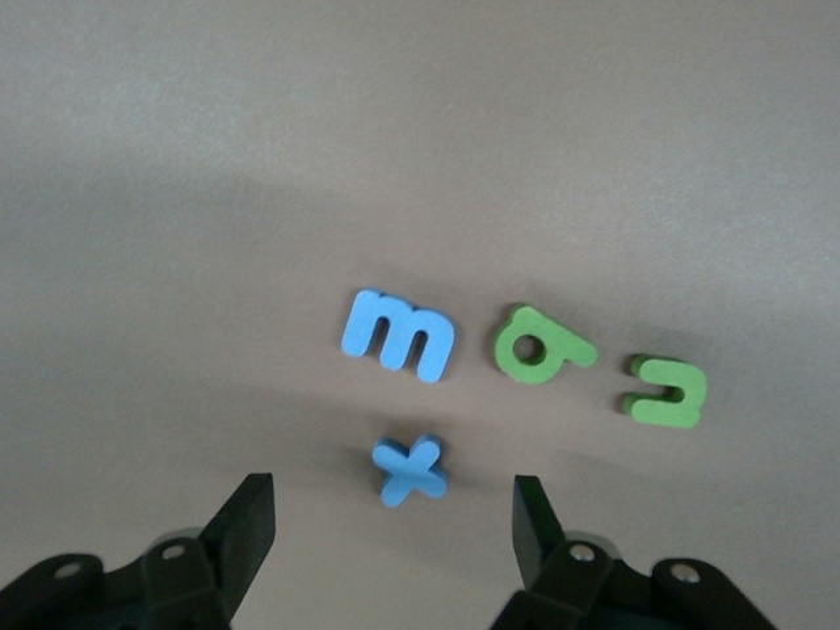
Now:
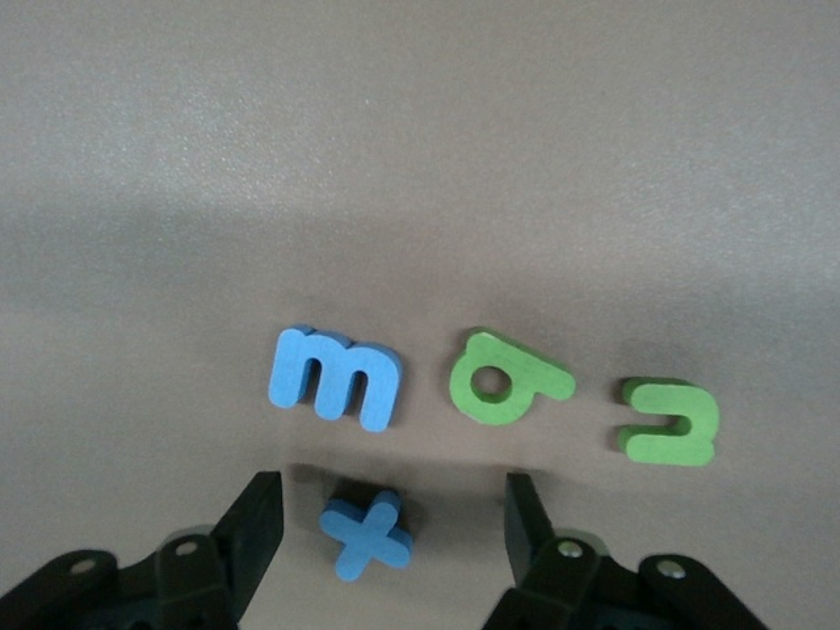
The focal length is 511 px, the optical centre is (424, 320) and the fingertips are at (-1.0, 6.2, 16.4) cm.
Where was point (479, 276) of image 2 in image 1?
[527, 260]
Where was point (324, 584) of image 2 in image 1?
[370, 509]
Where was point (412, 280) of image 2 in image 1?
[471, 258]
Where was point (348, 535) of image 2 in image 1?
[395, 467]
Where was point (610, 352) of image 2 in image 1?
[625, 332]
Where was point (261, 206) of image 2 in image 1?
[348, 184]
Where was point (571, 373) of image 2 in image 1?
[594, 346]
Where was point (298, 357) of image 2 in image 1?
[371, 315]
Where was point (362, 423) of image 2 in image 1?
[419, 374]
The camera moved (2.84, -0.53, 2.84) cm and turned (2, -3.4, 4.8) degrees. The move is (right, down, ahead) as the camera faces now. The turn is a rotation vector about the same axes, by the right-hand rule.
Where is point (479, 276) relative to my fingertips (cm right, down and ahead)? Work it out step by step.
In image 1: (527, 260)
Lens distortion: small
Corrected for the turn = (527, 260) rotated by (-2, 3.4, -4.8) degrees = (554, 268)
Parallax in x = 554 - 479 = 75 px
Pixels from centre = 554 - 424 = 130 px
Depth = (focal length * move right - pixels from centre * move ahead) / parallax = (511 * 2.84 - 130 * 2.84) / 75 = (1451.24 - 369.2) / 75 = 1082.04 / 75 = 14.4 cm
Right of the camera = (x - centre x) * depth / focal length = (479 - 424) * 14.4 / 511 = 1.5 cm
Down from the camera = (y - centre y) * depth / focal length = (276 - 320) * 14.4 / 511 = -1.2 cm
Offset = (right, down, depth) - fingertips = (1.5, -1.2, 14.4) - (-1.0, 6.2, 16.4) = (2.5, -7.4, -2.0) cm
Between the fingers? no
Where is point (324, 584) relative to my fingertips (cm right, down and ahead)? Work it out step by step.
In image 1: (370, 509)
Lens distortion: small
Corrected for the turn = (370, 509) rotated by (-2, 3.4, -4.8) degrees = (417, 531)
Parallax in x = 417 - 324 = 93 px
Pixels from centre = 417 - 424 = -7 px
Depth = (focal length * move right - pixels from centre * move ahead) / parallax = (511 * 2.84 - (-7) * 2.84) / 93 = (1451.24 - (-19.88)) / 93 = 1471.12 / 93 = 15.8 cm
Right of the camera = (x - centre x) * depth / focal length = (324 - 424) * 15.8 / 511 = -3.1 cm
Down from the camera = (y - centre y) * depth / focal length = (584 - 320) * 15.8 / 511 = 8.2 cm
Offset = (right, down, depth) - fingertips = (-3.1, 8.2, 15.8) - (-1.0, 6.2, 16.4) = (-2.1, 2.0, -0.6) cm
Between the fingers? no
